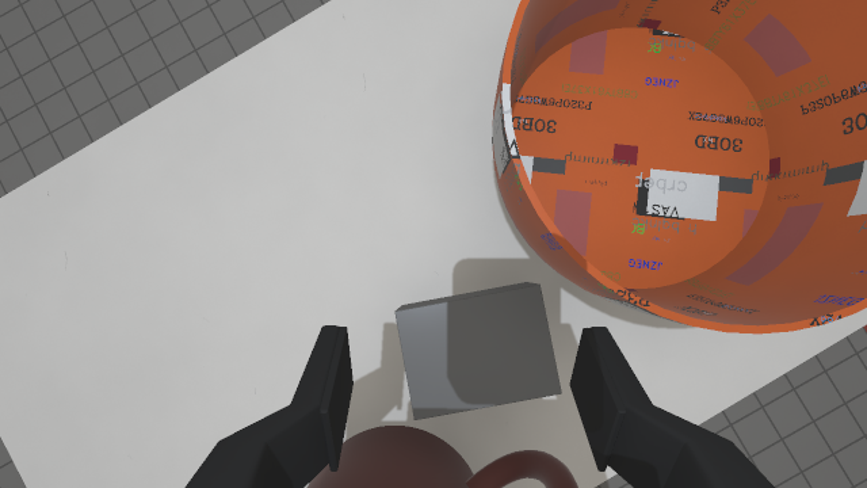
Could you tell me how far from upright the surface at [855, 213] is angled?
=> Roughly 3°
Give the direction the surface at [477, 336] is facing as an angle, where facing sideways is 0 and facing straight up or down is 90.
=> Roughly 90°
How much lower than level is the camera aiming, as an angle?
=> Roughly 86°
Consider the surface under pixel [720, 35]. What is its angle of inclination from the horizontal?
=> Roughly 78°
